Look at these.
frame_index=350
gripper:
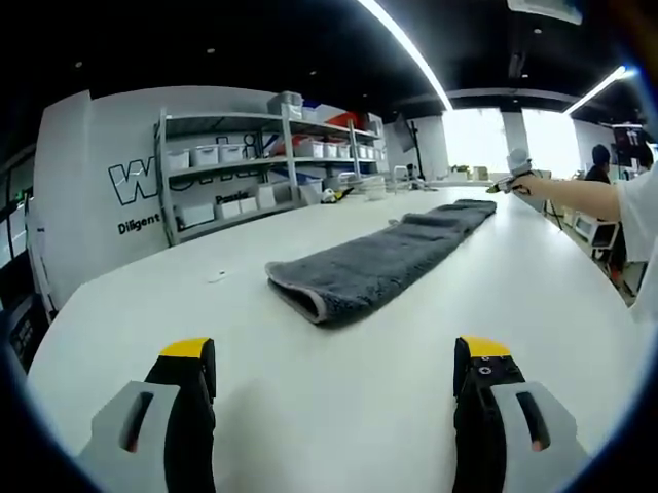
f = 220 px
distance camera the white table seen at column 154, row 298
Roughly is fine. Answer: about 26 centimetres
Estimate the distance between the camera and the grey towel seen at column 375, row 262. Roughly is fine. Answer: about 28 centimetres
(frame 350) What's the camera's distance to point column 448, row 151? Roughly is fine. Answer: about 513 centimetres
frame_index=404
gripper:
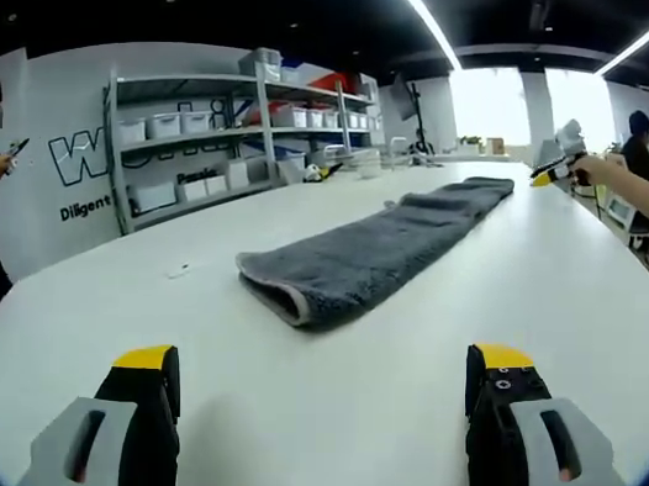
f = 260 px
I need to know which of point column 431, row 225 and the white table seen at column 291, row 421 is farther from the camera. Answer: point column 431, row 225
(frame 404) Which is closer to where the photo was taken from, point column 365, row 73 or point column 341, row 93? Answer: point column 341, row 93
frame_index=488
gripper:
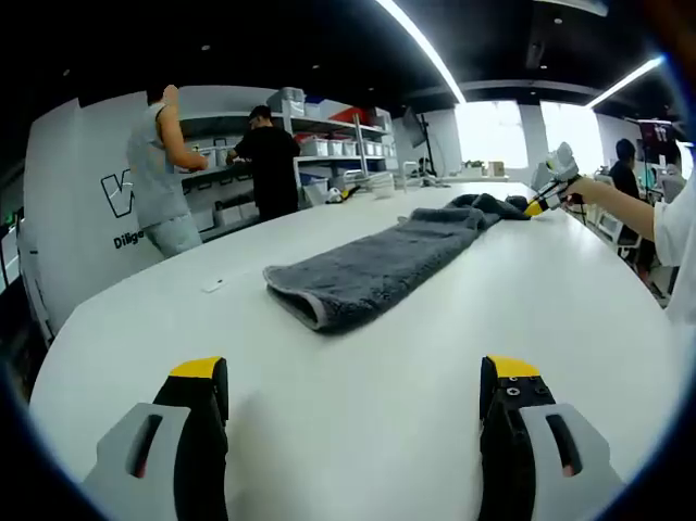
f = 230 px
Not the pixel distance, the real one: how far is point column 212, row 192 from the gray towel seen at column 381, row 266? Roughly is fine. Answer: about 265 centimetres
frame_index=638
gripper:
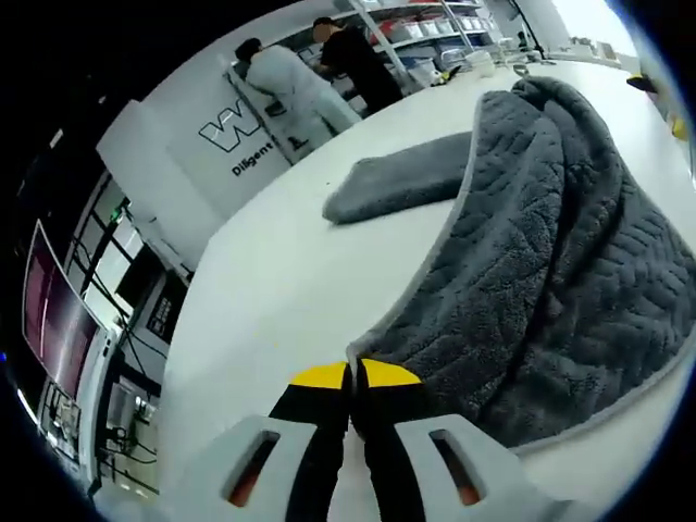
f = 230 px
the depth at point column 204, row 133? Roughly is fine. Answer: about 183 centimetres
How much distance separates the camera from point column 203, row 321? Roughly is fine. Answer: about 34 centimetres
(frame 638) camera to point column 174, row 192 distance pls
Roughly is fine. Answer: about 181 centimetres
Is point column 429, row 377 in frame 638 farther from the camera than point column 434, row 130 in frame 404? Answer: no
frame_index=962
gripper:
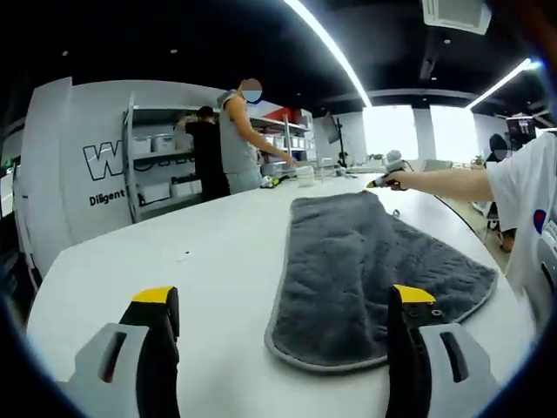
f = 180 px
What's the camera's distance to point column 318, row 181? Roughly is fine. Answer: about 145 centimetres
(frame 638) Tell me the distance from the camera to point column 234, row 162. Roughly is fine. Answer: about 213 centimetres
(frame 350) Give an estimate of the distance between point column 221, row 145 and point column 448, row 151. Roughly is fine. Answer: about 573 centimetres
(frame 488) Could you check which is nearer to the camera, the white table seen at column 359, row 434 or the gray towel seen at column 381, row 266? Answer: the white table
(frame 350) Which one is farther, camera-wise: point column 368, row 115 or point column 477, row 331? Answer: point column 368, row 115
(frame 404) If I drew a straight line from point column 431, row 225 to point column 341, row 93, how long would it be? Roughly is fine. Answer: about 364 centimetres
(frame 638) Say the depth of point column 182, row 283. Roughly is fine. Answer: about 197 centimetres
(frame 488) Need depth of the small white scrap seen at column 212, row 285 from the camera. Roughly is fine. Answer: about 32 centimetres
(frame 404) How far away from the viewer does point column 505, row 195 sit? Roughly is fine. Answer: about 50 centimetres
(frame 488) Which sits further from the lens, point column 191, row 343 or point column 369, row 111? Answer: point column 369, row 111
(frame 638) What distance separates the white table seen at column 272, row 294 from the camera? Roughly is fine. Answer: about 27 centimetres
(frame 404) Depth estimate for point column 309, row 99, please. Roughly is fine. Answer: about 348 centimetres
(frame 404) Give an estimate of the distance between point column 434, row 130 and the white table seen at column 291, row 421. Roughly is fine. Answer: about 662 centimetres
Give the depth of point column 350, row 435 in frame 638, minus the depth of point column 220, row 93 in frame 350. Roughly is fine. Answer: -202 centimetres
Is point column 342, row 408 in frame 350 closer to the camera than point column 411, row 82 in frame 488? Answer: yes
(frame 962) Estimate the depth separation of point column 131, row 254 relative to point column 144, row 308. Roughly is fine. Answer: about 28 centimetres
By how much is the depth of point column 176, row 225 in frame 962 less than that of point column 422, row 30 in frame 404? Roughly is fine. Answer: 244 centimetres
